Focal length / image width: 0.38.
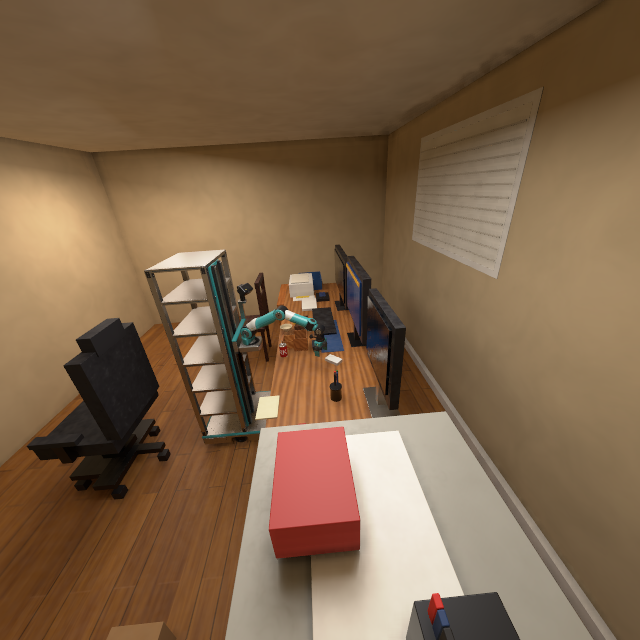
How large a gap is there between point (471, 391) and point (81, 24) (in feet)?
10.192

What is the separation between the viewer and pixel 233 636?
1.494 feet

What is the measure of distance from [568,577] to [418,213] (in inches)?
121.01

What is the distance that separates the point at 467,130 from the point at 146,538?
12.315 feet

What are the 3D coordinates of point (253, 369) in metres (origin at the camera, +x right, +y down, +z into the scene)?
(-0.867, 0.646, 3.498)

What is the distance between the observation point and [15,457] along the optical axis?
248.4 cm

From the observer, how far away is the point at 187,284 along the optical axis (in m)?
2.173

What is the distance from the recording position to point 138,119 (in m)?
2.350

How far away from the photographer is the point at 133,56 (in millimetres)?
1311

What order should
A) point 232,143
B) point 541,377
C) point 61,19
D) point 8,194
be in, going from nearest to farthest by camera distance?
point 61,19, point 541,377, point 8,194, point 232,143

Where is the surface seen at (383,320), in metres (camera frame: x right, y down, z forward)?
(0.323, 0.003, 1.364)

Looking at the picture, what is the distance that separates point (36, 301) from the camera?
111.71 inches

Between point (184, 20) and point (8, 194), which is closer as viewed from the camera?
point (184, 20)

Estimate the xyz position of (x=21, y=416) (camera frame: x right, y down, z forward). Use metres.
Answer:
(-2.902, 0.938, 2.608)

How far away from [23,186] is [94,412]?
2.776 m

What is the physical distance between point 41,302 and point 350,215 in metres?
4.056

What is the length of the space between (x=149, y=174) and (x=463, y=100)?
404.7 centimetres

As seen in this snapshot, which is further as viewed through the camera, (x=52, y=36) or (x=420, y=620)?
(x=52, y=36)

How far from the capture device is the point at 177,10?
3.304ft

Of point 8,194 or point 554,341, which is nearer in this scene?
point 554,341

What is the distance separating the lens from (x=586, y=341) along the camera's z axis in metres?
1.293

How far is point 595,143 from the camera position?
1.185m

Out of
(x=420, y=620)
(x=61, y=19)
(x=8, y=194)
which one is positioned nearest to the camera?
(x=420, y=620)
